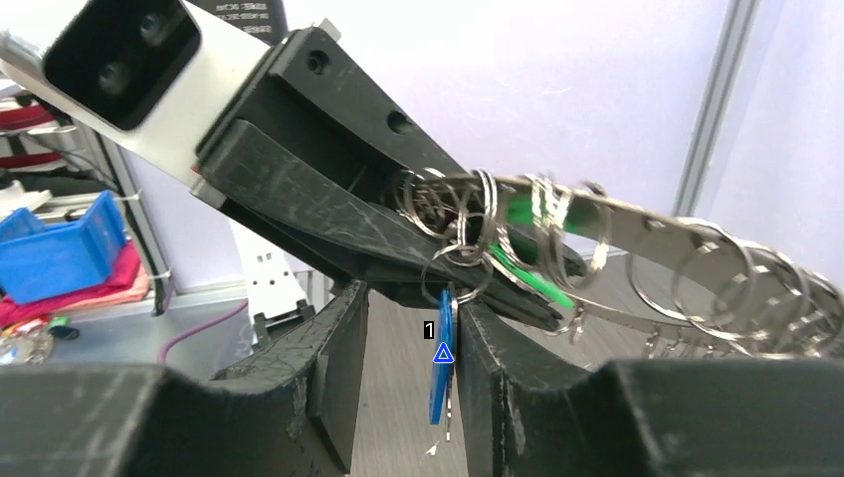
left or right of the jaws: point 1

right

